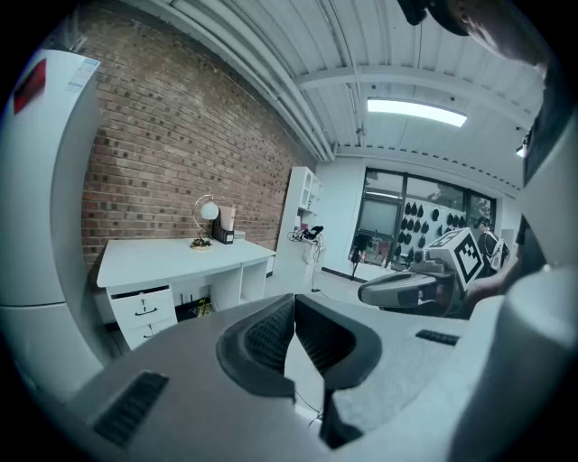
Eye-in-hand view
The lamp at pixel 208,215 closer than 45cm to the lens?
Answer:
no
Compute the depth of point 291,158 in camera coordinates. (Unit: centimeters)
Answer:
approximately 211.2cm
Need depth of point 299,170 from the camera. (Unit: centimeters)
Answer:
approximately 204.9cm
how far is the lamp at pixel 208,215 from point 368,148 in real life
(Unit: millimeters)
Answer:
approximately 3189mm
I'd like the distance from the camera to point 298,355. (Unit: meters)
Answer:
approximately 0.904m
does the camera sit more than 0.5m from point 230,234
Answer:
yes
